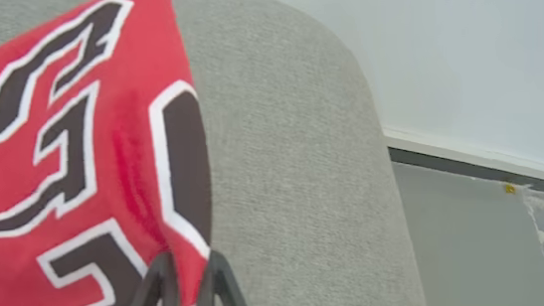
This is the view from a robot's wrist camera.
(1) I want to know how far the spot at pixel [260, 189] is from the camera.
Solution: ~0.278 m
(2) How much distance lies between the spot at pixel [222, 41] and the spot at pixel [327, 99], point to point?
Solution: ~0.083 m
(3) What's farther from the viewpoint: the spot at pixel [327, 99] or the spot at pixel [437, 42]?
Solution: the spot at pixel [437, 42]
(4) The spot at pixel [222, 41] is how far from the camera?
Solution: ~0.339 m
